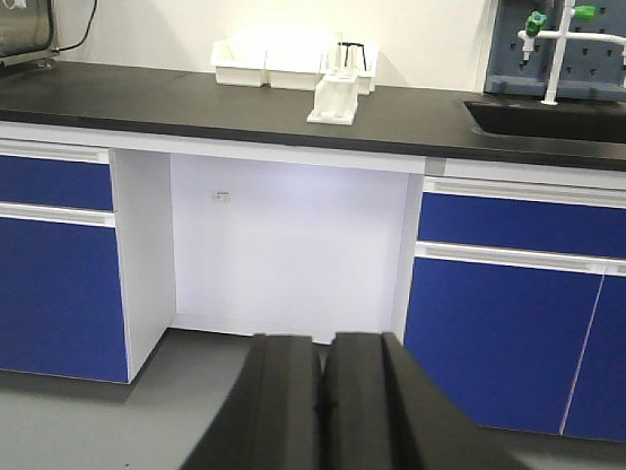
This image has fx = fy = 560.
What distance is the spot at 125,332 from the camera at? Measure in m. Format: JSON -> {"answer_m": 1.39}
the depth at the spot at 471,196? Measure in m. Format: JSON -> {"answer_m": 1.13}
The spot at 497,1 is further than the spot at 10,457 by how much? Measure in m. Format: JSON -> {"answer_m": 0.32}
